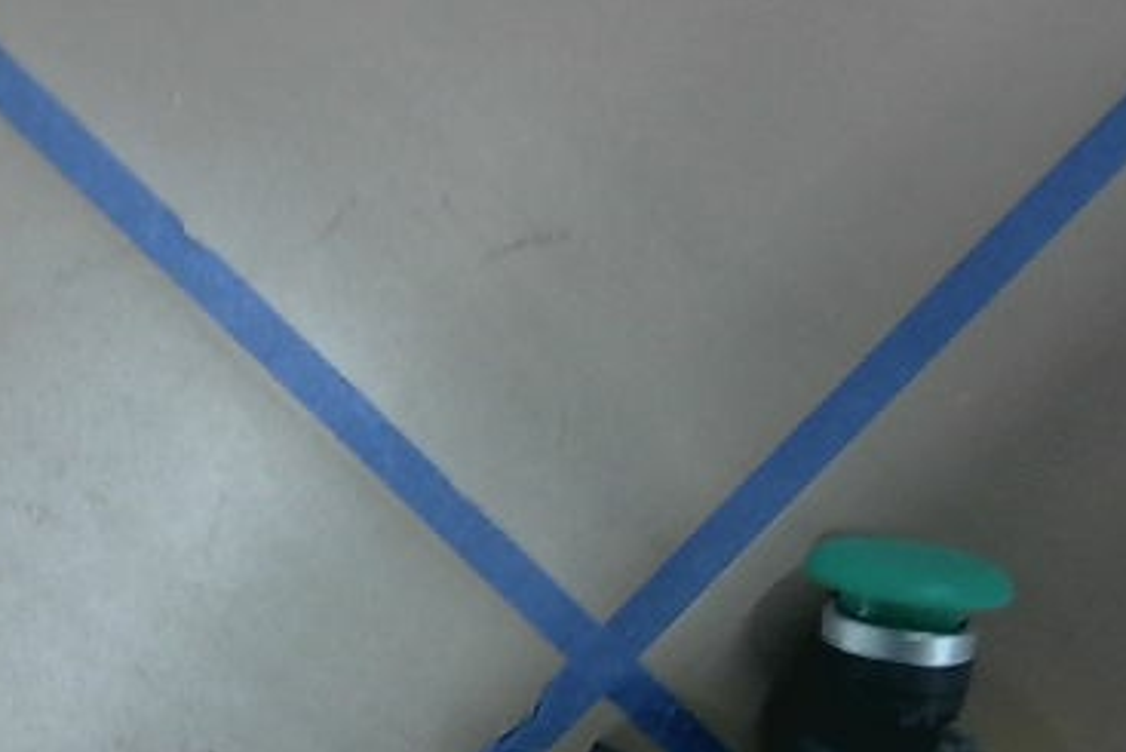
> Do you know how wide the green-capped button near (x=891, y=581) is? Use cm. Just the number.
1.6
> Longest visible extent of the green-capped button near (x=891, y=581)? Use cm. Just the number.
3.7
